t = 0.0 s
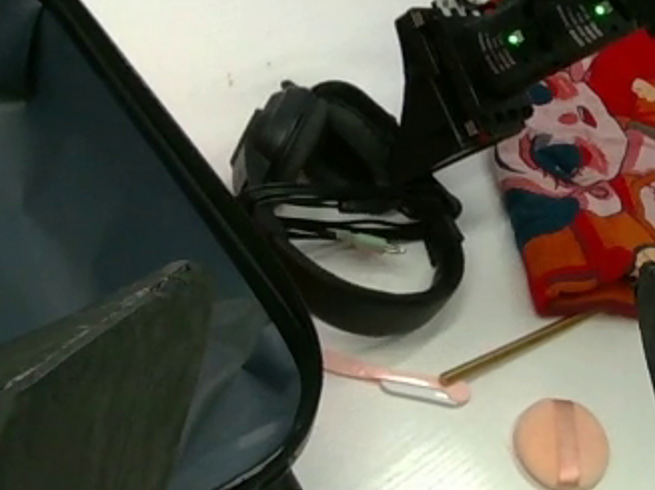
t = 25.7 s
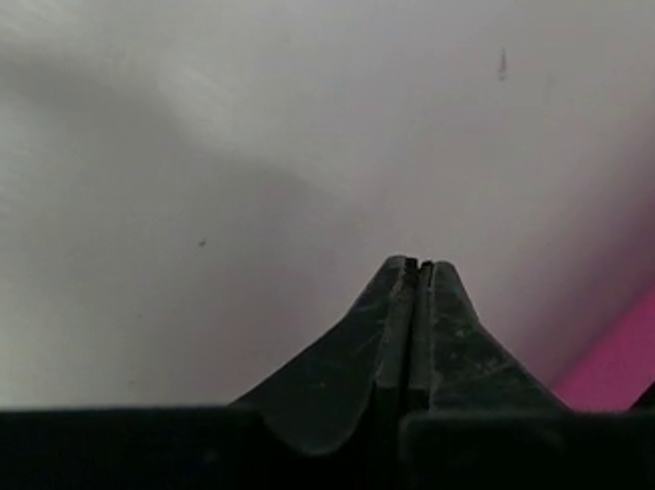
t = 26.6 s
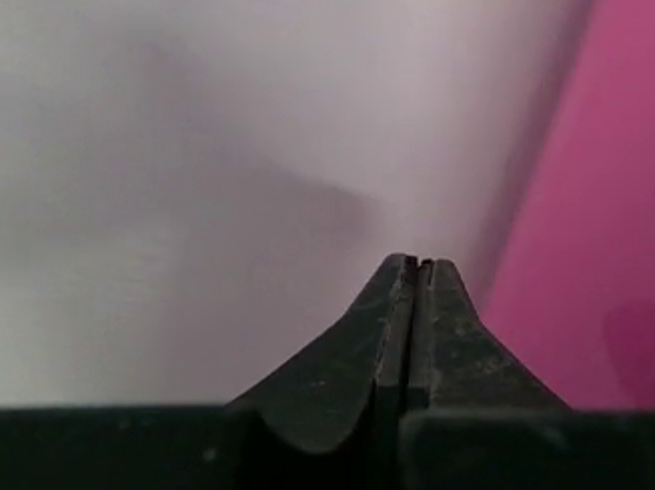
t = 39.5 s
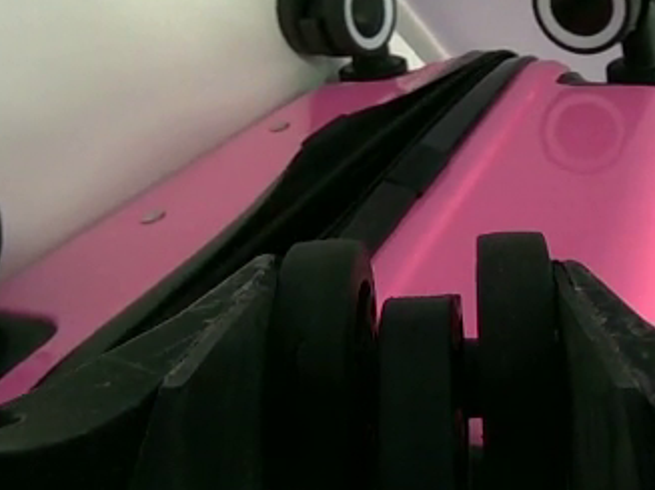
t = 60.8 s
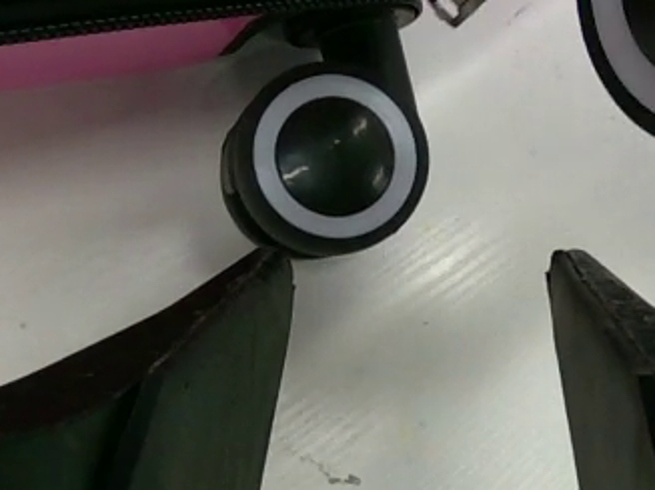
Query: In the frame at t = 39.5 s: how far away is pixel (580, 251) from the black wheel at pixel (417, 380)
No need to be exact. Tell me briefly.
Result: 13 cm
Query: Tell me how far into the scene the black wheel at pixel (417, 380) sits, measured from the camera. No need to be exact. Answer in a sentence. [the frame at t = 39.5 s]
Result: Its depth is about 12 cm.
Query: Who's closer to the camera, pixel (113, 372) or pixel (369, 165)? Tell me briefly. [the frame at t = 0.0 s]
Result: Pixel (113, 372), by the look of it.
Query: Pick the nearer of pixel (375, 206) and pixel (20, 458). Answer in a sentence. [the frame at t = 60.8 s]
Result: Pixel (20, 458) is closer.
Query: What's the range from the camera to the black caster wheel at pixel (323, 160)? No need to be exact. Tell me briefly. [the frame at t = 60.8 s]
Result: Roughly 23 cm.
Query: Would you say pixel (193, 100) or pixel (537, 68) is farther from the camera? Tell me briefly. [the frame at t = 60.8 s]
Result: Farther: pixel (537, 68)
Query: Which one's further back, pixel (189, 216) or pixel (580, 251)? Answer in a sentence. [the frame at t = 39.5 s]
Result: Pixel (189, 216) sits farther back.
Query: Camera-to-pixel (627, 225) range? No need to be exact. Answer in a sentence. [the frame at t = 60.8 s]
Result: It's 32 cm away.
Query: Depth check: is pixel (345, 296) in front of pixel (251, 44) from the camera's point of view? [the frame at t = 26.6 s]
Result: No.
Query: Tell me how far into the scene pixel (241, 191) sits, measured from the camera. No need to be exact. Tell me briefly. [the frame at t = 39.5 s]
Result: Estimated at 30 cm.
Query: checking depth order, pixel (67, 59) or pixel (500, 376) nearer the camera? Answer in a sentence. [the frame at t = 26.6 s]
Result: It's pixel (500, 376).
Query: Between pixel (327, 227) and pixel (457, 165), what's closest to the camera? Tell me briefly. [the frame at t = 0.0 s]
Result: Pixel (327, 227), I think.
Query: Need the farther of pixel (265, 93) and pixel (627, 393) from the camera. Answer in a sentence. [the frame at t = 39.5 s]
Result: I think pixel (265, 93).
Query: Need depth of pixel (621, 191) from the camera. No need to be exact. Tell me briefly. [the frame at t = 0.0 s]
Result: Maybe 61 cm.
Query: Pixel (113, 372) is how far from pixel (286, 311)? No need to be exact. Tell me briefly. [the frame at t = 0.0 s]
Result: roughly 27 cm
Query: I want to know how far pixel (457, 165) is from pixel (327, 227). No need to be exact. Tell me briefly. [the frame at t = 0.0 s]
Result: 16 cm or so.
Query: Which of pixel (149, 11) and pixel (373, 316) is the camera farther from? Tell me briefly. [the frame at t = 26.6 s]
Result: Pixel (149, 11).
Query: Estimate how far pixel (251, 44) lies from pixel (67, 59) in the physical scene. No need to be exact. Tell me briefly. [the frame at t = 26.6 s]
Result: 3 cm
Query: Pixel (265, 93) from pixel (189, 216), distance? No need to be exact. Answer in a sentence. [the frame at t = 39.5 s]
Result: I'd say 17 cm.
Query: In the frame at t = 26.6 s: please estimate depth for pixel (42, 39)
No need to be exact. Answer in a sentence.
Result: The depth is 14 cm.
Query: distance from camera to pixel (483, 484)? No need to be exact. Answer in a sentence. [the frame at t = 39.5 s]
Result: The camera is 12 cm from pixel (483, 484).
